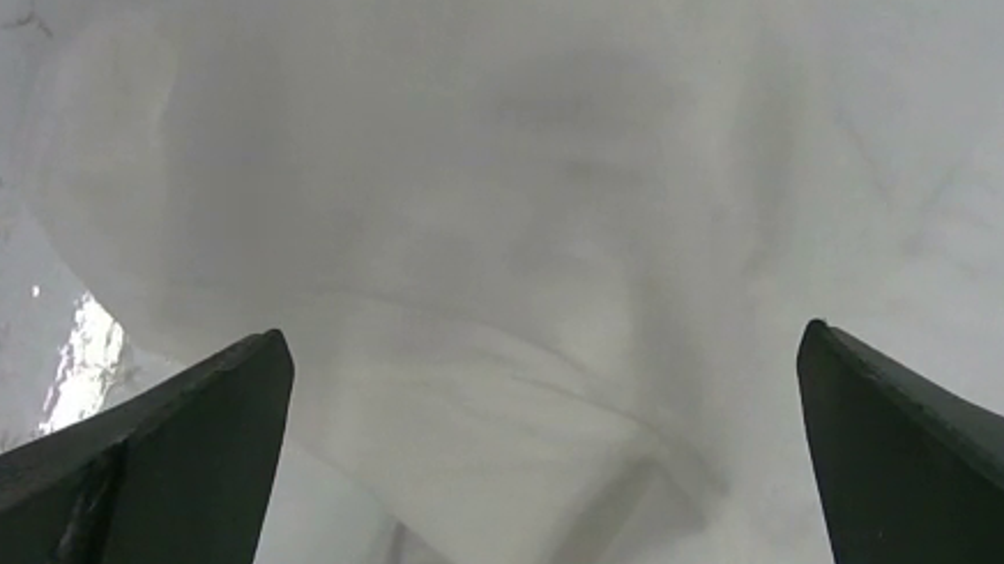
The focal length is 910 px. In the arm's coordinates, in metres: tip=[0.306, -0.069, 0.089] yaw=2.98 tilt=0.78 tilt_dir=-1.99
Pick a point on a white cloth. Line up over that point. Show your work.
White cloth: at (549, 44)
Going straight down, the gripper lands at: (466, 280)
Gap right in the image: about 0.021 m
Gap up in the image: about 0.057 m
Image right, in the arm's axes = (cos(yaw), sin(yaw)) = (cos(2.98), sin(2.98)) = (-0.987, 0.161)
Image up, in the arm's axes = (-sin(yaw), cos(yaw)) = (-0.161, -0.987)
Move = gap right * image right + gap up * image up = 0.021 * (-0.987, 0.161) + 0.057 * (-0.161, -0.987) = (-0.030, -0.053) m
New position = tip + move = (0.306, -0.069) + (-0.030, -0.053) = (0.276, -0.122) m
Length of the move = sqrt((-0.030)^2 + (-0.053)^2) = 0.061 m
Already lined up (within 0.02 m)? 0.061 >= 0.02, so no
